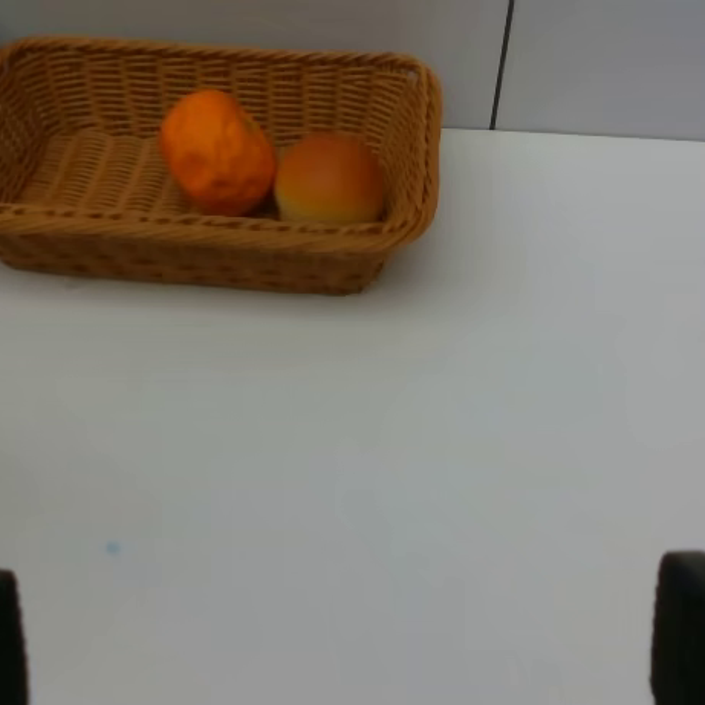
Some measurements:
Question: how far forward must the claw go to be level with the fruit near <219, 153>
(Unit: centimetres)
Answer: about 41 cm

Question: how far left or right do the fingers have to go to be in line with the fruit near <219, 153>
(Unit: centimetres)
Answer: 5 cm left

